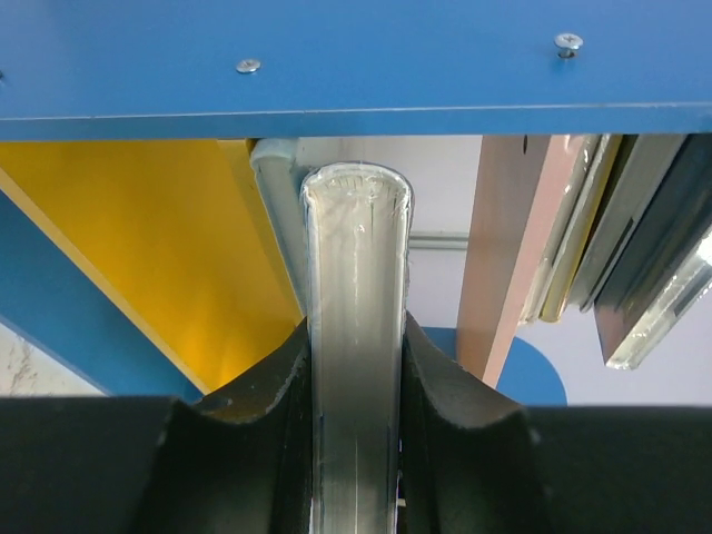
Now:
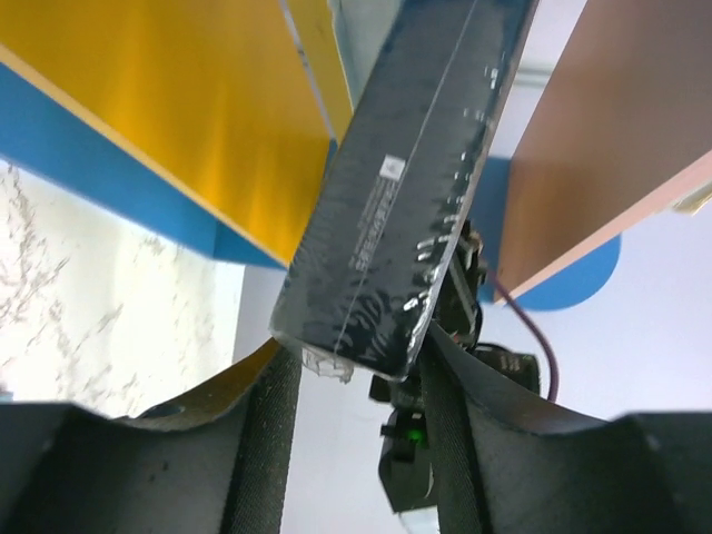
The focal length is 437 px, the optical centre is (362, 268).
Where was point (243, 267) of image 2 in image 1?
hidden
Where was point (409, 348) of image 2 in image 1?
moved
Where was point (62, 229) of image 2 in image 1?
[54, 366]
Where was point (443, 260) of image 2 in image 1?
moved
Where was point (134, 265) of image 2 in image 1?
hidden
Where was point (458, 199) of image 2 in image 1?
moved
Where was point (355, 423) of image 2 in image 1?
out of view
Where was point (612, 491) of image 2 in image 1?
on the gripper
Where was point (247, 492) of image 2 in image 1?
on the gripper
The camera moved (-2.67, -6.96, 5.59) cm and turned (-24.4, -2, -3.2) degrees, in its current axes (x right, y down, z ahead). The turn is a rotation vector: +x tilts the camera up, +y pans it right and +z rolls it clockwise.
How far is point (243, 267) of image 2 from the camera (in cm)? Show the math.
In image 1: hidden, so can't triangulate
Depth by eye ~ 74.5 cm
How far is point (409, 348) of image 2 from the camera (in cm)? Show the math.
In image 1: it moved, so can't triangulate
Depth by eye ~ 10.1 cm
